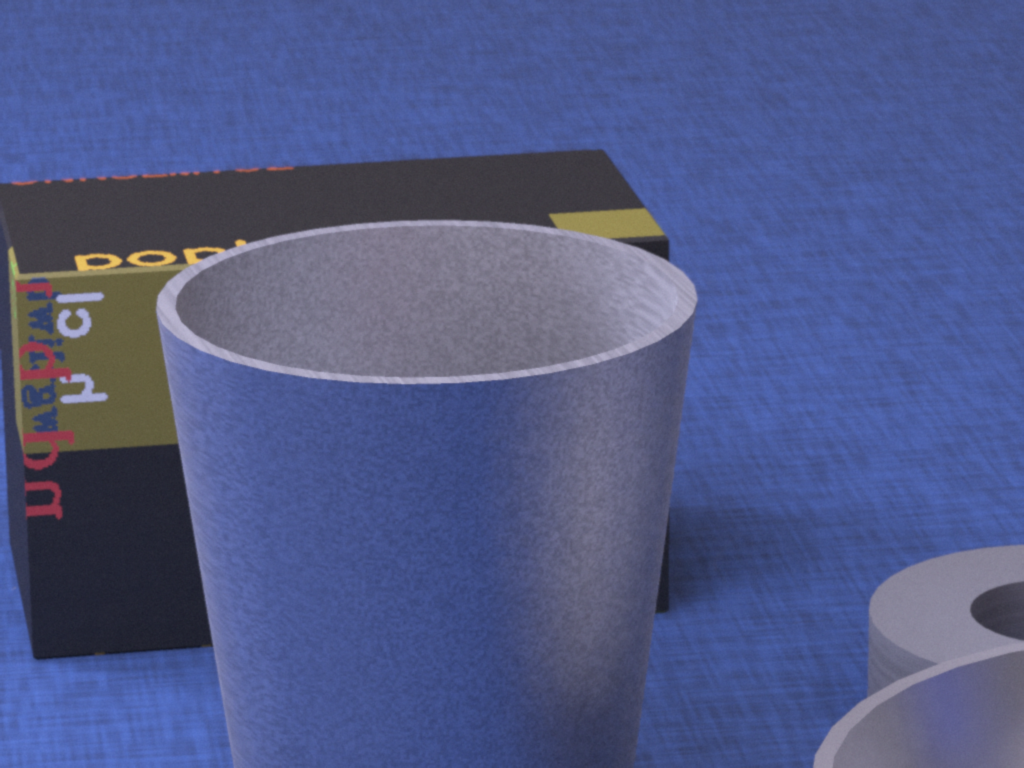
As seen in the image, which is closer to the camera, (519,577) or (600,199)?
(519,577)

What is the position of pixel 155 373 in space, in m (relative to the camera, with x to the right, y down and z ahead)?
(-0.066, -0.002, 0.835)

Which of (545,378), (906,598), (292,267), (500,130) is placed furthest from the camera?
(500,130)

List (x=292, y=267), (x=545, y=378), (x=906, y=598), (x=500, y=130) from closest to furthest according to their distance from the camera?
(x=545, y=378)
(x=292, y=267)
(x=906, y=598)
(x=500, y=130)

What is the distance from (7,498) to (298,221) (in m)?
0.094

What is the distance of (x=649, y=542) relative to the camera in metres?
0.718

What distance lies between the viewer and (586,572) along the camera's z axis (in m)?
0.705

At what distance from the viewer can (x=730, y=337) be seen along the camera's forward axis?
3.379ft

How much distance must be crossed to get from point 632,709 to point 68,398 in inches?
6.01

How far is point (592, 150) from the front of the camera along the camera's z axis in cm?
90.0

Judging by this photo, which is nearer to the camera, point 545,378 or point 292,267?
point 545,378

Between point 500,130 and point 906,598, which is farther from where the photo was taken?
point 500,130

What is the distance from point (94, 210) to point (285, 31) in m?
0.443

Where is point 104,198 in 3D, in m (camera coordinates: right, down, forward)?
(-0.078, -0.036, 0.872)

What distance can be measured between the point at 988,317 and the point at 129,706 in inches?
11.36

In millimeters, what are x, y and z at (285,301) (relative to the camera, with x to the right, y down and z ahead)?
(-38, -14, 753)

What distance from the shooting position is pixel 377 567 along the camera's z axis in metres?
0.695

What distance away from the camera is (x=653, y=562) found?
723mm

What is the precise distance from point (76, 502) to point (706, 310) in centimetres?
24.6

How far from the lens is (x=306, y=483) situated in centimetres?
69.3

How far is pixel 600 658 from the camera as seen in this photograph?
0.715 metres

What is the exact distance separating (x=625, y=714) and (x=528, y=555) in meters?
0.043

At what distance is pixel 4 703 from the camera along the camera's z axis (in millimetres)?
830
